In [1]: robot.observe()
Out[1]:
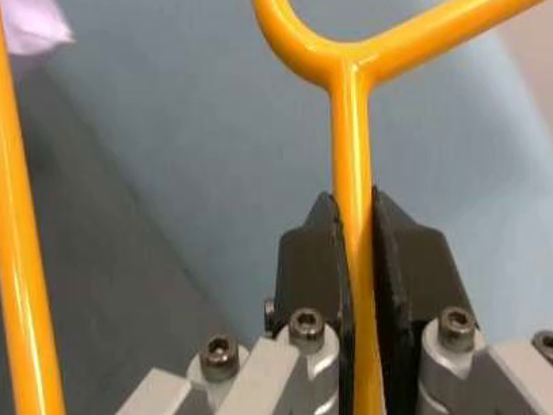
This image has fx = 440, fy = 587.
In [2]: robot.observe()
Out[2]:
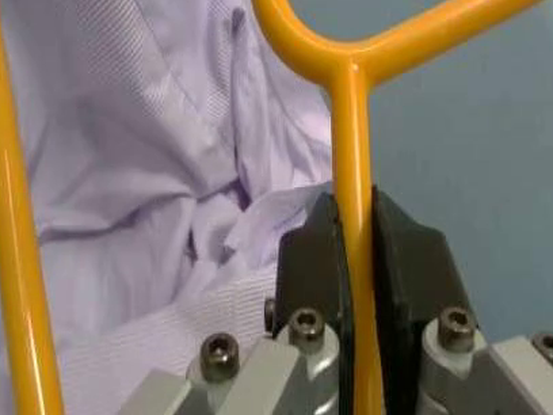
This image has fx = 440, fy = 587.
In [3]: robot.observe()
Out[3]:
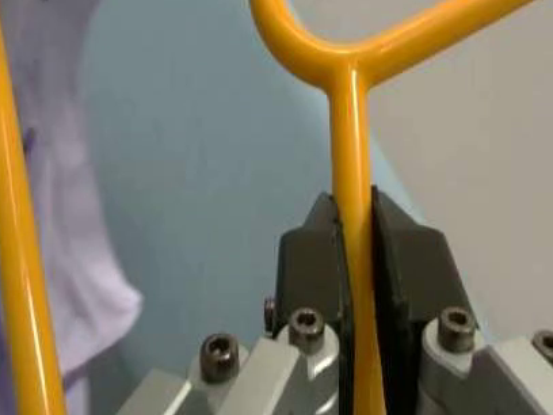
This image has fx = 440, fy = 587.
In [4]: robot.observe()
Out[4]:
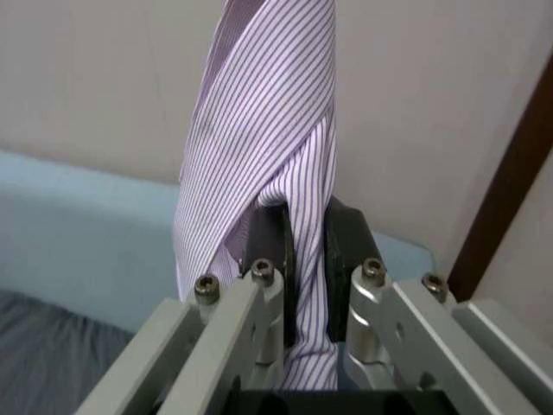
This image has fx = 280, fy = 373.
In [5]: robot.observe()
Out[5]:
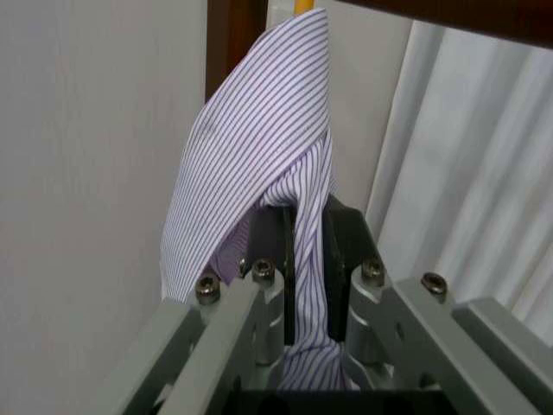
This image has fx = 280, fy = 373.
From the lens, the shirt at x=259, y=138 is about 0.133 meters away.
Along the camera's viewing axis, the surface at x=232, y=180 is 0.136 meters out.
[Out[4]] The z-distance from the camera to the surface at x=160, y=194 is 0.740 meters.
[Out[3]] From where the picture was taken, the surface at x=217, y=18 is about 0.559 meters away.
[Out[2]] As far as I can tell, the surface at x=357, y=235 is 0.122 meters from the camera.
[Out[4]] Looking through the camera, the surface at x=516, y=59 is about 0.440 meters away.
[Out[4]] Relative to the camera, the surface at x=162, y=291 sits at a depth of 0.799 meters.
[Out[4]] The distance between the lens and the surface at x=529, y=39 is 0.426 meters.
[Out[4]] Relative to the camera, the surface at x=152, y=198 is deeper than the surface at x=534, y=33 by 0.318 meters.
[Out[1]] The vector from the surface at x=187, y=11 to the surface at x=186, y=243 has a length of 0.185 meters.
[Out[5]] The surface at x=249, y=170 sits 0.134 meters from the camera.
